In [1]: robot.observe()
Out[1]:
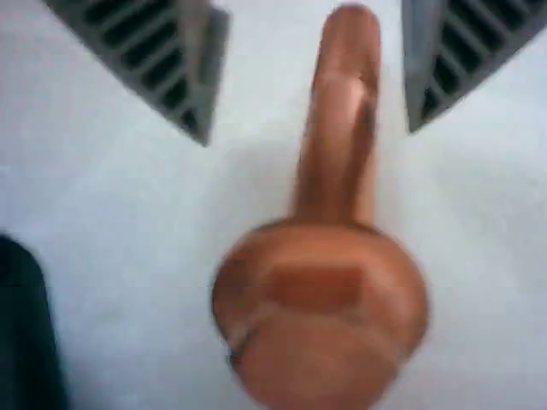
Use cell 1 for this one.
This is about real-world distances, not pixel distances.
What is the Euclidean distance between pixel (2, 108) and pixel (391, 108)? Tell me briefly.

Around 11.7 centimeters, point to point.

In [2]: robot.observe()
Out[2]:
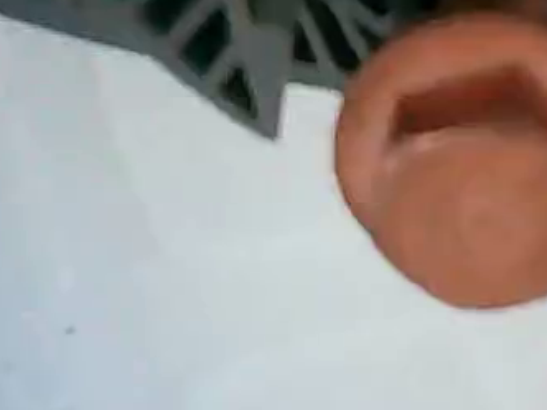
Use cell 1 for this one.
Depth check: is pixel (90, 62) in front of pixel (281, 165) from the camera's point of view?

yes

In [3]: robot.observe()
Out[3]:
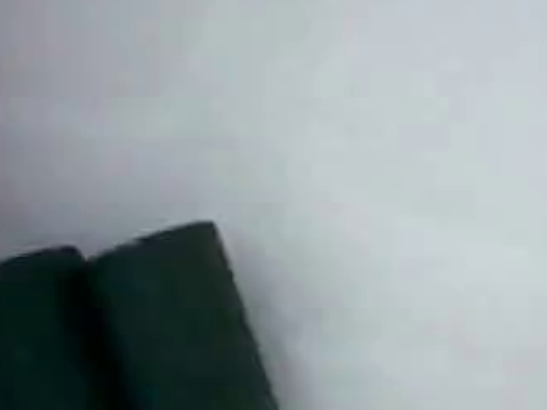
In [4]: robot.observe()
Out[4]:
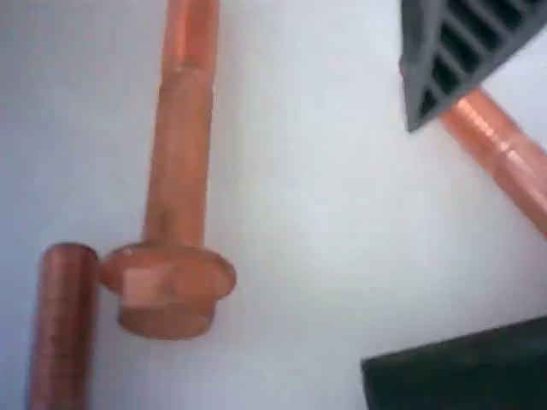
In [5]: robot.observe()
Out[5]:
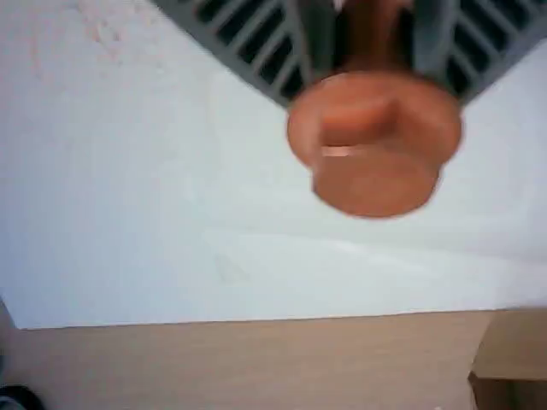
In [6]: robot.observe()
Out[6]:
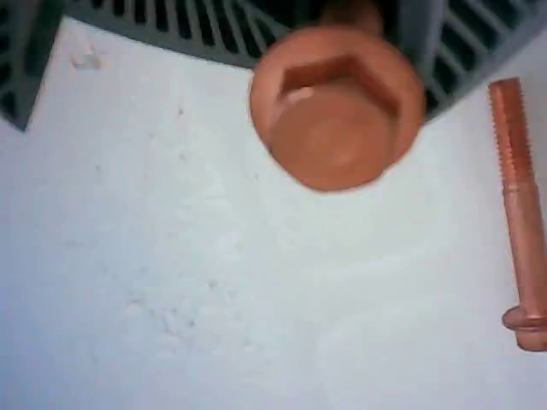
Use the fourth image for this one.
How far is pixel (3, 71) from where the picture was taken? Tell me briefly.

Close to 14.8 centimeters.

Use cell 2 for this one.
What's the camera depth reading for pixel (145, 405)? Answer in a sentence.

I'd estimate 23.4 centimeters.

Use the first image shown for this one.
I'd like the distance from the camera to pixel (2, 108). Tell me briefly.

11.8 centimeters.

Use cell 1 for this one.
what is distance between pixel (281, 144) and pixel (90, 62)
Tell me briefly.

5.9 centimeters

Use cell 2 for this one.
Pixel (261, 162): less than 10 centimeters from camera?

no

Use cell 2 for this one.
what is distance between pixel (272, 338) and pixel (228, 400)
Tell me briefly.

~2.4 centimeters

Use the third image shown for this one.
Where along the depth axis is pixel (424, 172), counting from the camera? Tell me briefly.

Estimated at 22.3 centimeters.

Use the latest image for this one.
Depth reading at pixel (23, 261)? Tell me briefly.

Roughly 21.9 centimeters.

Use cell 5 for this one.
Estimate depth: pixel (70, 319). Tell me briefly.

Estimated at 23.1 centimeters.

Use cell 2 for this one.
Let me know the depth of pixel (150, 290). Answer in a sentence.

It's about 24.3 centimeters away.

